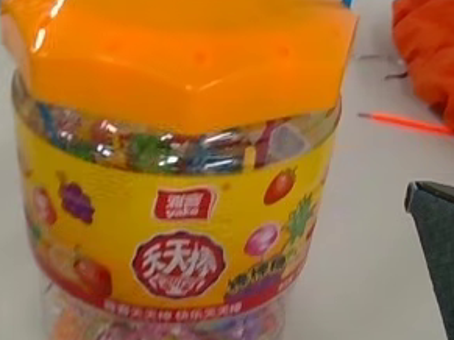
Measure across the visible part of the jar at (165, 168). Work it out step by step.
Actual size ≈ 12.8 cm
Endpoints: (22, 185), (331, 149)
Size in the image = √((331 - 22)² + (185 - 149)²) = 311 px
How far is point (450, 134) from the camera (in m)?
0.537
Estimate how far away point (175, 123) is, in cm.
20.5
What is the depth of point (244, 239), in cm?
24.2
